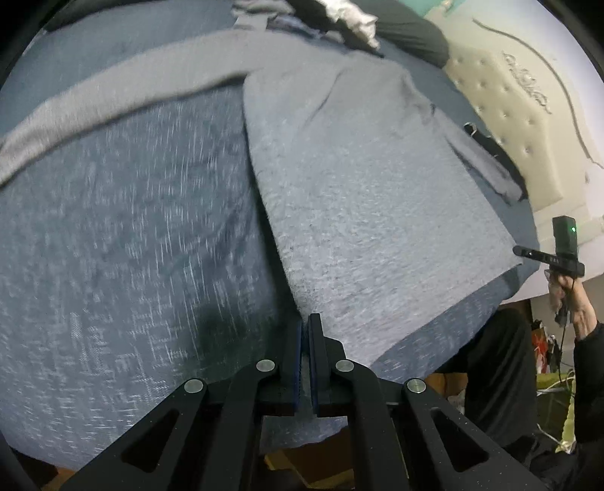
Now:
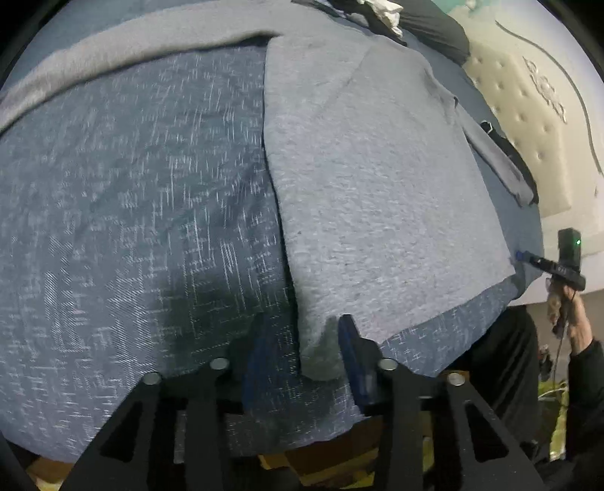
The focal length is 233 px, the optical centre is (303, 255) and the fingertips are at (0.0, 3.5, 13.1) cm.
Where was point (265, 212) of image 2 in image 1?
[248, 253]
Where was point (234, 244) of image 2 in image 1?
[224, 282]
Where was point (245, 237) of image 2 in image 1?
[233, 275]
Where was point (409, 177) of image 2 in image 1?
[388, 190]
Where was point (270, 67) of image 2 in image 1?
[249, 100]
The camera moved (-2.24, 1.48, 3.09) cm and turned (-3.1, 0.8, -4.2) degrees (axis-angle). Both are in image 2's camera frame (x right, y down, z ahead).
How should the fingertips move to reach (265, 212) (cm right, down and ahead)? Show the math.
Same point in image 1: (248, 253)
Lens distortion: small
With the camera's turn undone = (248, 253) rotated by (3.1, -0.8, 4.2) degrees = (245, 236)
Disparity in y = 236 - 212 = 24 px
Pixels from centre = 236 - 255 = -19 px
Depth = (focal length × move down - pixels from centre × move ahead) / disparity = (233 × 1.48 - (-19) × 3.09) / 24 = (344.84 - (-58.71)) / 24 = 403.55 / 24 = 16.8 cm
Right of the camera = (x - centre x) × depth / focal length = (265 - 303) × 16.8 / 233 = -2.7 cm
Down from the camera = (y - centre y) × depth / focal length = (212 - 255) × 16.8 / 233 = -3.1 cm
Offset = (right, down, depth) - fingertips = (-2.7, -3.1, 16.8) - (0.0, 3.5, 13.1) = (-2.7, -6.6, 3.7) cm
Between the fingers? no
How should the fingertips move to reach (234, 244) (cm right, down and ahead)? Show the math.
Same point in image 1: (224, 282)
Lens distortion: too large to triangulate
Depth ≈ 15.4 cm
Right of the camera = (x - centre x) × depth / focal length = (234 - 303) × 15.4 / 233 = -4.6 cm
Down from the camera = (y - centre y) × depth / focal length = (244 - 255) × 15.4 / 233 = -0.7 cm
Offset = (right, down, depth) - fingertips = (-4.6, -0.7, 15.4) - (0.0, 3.5, 13.1) = (-4.6, -4.2, 2.3) cm
Between the fingers? no
